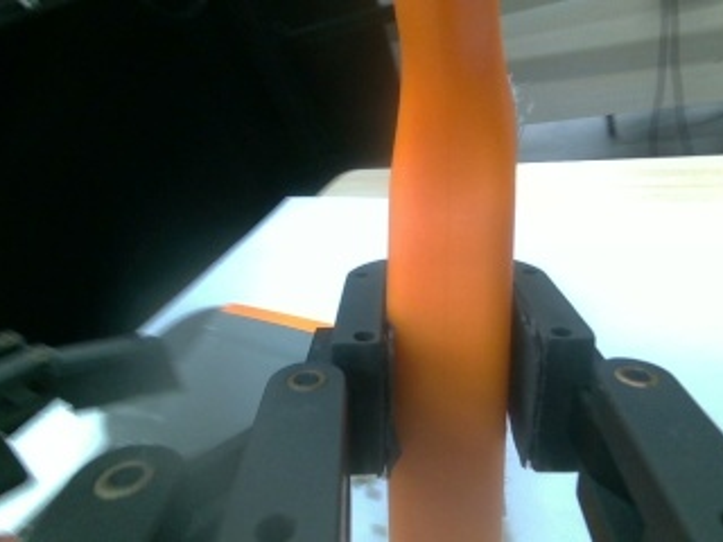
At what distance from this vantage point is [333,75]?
1.324m

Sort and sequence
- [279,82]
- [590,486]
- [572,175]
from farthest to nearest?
[279,82]
[572,175]
[590,486]

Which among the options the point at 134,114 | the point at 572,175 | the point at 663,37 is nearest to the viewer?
the point at 572,175

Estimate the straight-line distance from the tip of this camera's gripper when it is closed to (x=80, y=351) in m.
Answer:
0.134

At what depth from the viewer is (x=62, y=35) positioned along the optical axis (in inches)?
46.09

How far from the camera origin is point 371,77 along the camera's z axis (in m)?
1.280

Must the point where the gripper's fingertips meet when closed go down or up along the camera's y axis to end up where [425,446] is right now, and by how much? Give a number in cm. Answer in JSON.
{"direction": "down", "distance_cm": 2.5}

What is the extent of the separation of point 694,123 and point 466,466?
5.551 feet

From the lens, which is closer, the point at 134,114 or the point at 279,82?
the point at 134,114

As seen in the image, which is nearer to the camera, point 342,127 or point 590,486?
point 590,486

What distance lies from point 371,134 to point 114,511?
1.394 meters

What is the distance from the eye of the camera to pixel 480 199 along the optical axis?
0.254ft

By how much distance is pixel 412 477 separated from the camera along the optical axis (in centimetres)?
8.9

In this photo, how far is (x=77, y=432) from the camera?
40.6 cm

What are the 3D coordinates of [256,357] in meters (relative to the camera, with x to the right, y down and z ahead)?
(-0.079, 0.066, 0.382)

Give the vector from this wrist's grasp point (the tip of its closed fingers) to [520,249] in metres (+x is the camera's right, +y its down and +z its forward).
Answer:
(0.103, -0.022, 0.251)

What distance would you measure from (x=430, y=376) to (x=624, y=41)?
1.412m

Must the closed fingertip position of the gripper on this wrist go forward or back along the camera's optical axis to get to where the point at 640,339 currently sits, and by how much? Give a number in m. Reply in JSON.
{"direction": "forward", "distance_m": 0.148}

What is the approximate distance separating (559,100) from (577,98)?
53 millimetres

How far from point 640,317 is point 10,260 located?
4.142ft

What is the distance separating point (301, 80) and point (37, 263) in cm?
79.7

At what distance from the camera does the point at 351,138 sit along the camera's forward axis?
142.5cm

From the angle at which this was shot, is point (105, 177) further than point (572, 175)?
Yes

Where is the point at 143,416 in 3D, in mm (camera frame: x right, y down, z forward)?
(-152, 102, 355)

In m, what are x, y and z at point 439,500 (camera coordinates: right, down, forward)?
(0.014, 0.041, 0.088)

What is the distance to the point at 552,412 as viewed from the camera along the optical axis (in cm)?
7.6

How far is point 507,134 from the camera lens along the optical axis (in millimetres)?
78
